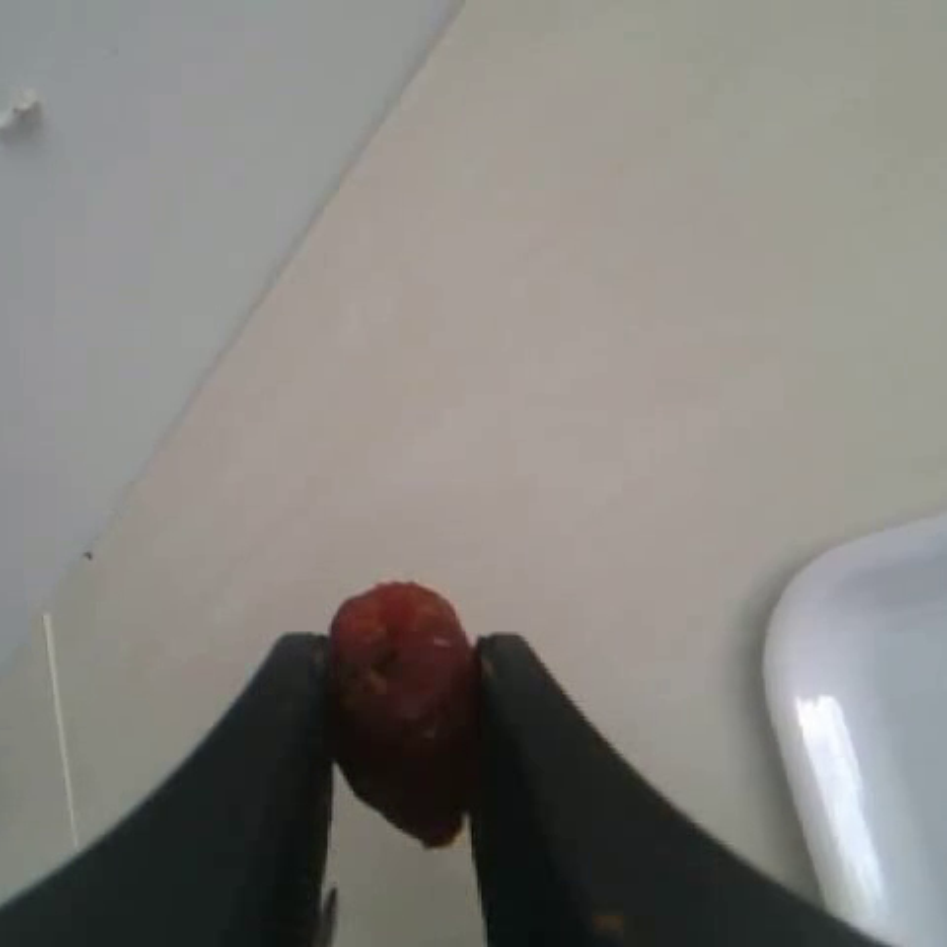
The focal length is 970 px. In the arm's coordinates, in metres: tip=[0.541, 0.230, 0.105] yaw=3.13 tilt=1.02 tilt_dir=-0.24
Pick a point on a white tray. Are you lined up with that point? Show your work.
White tray: at (900, 642)
Spot straight below the gripper: (928, 558)
Offset right in the picture ≈ -0.006 m
Offset up in the picture ≈ -0.019 m
Picture right, in the arm's axes = (cos(yaw), sin(yaw)) = (cos(3.13), sin(3.13)) = (-1.000, 0.012)
Picture up, in the arm's axes = (-sin(yaw), cos(yaw)) = (-0.012, -1.000)
Move = offset right × picture right + offset up × picture up = -0.006 × (-1.000, 0.012) + (-0.019) × (-0.012, -1.000) = (0.006, 0.019) m
New position = tip + move = (0.541, 0.230) + (0.006, 0.019) = (0.547, 0.249) m
Distance to move = √(0.006² + 0.019²) = 0.01992 m
Lined up (within 0.02 m)? 0.01992 < 0.02, so yes
